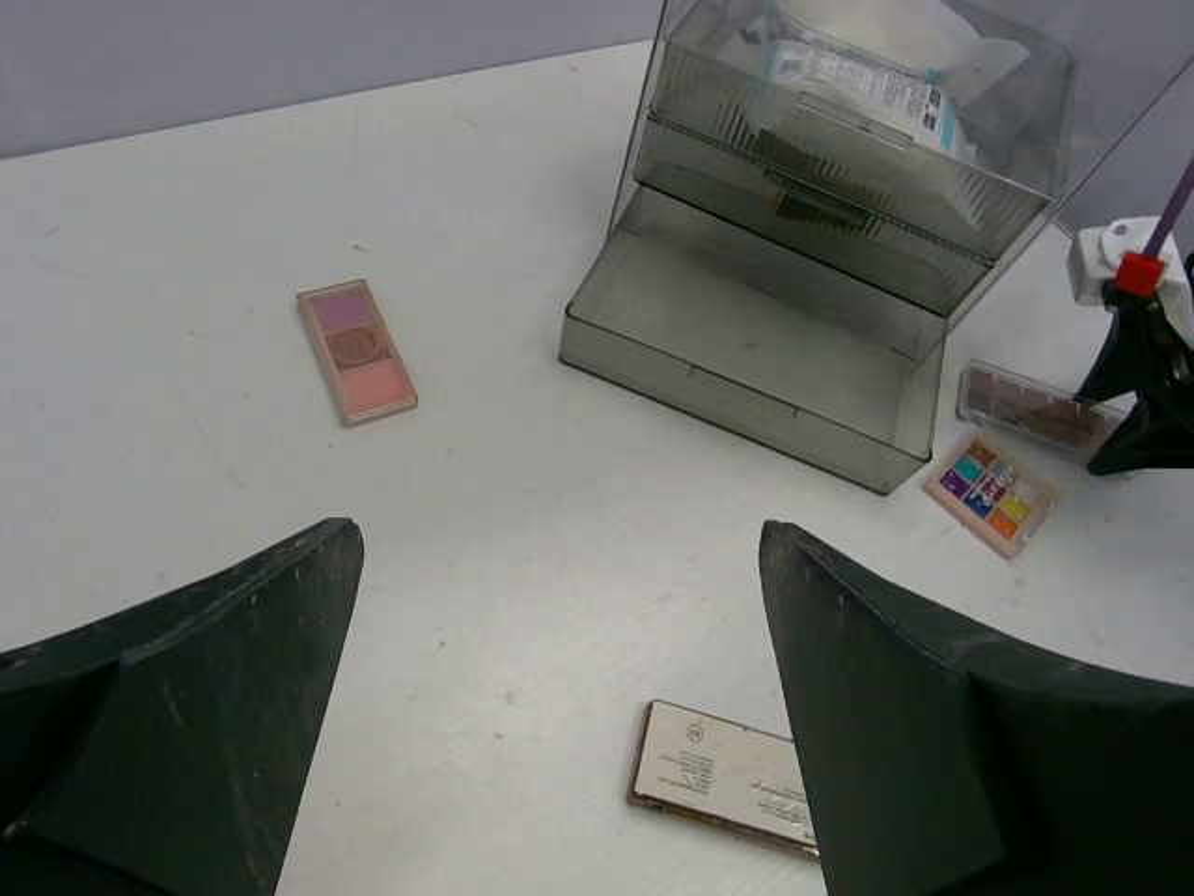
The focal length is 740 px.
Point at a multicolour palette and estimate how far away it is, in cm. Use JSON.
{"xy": [989, 490], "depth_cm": 49.1}
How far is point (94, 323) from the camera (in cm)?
45.3
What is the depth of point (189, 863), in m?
0.089
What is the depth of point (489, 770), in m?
0.355
